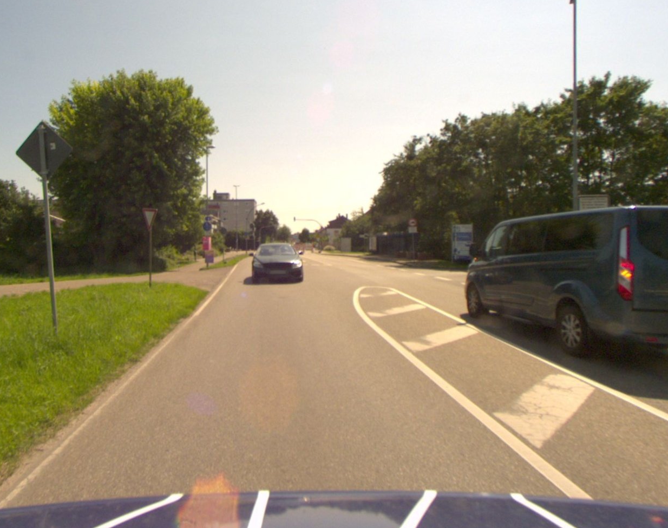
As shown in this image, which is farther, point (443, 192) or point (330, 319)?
point (443, 192)

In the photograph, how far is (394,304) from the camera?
13.2 m

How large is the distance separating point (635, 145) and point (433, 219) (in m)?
13.3

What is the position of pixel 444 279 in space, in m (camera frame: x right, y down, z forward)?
(4.54, 0.65, 22.38)

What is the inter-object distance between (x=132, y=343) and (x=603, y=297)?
6.37 meters

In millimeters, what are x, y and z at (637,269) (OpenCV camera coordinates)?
(3274, 48, 6009)

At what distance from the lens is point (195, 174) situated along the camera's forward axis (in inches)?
1385

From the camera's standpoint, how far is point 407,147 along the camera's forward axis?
160 feet

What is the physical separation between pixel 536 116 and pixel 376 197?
21972 mm

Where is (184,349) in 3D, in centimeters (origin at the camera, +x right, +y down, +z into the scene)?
(-238, 133, 748)

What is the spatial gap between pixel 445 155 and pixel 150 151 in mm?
20743

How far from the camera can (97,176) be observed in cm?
3271

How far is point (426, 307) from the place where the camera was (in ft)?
42.2

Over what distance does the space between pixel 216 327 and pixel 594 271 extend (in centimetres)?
629

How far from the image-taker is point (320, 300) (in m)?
13.7

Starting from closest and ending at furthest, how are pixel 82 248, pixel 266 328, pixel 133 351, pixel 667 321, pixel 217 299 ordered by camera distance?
pixel 667 321
pixel 133 351
pixel 266 328
pixel 217 299
pixel 82 248

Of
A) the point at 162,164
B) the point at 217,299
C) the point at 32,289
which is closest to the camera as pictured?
the point at 217,299

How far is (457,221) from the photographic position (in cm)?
4031

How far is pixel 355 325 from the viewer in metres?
9.63

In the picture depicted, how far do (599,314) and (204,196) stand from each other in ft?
110

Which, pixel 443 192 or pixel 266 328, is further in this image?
pixel 443 192

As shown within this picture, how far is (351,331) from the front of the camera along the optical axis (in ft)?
29.8

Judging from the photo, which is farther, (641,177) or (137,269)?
(641,177)
